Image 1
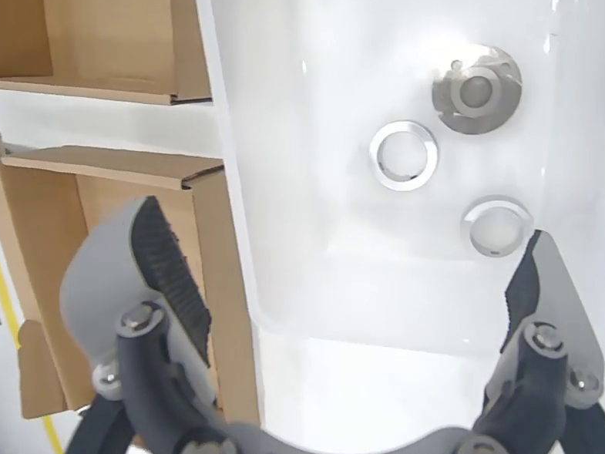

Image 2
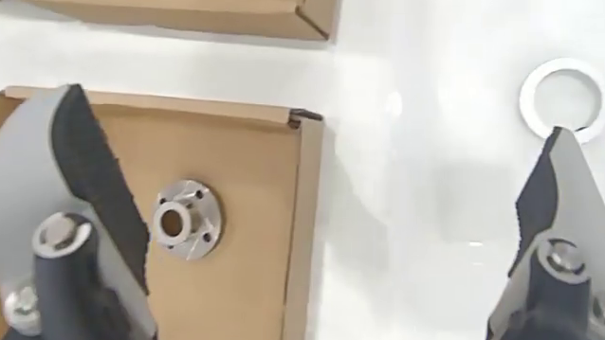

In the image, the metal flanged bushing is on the left.
